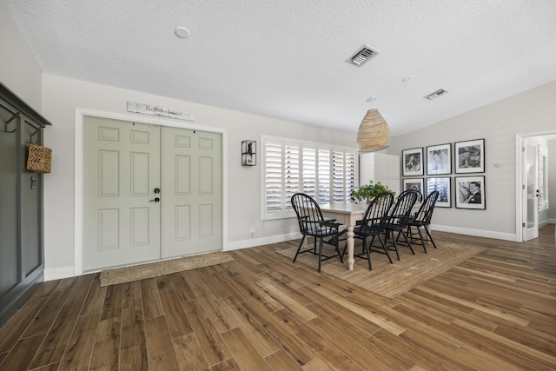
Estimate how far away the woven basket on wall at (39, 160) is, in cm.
233.8
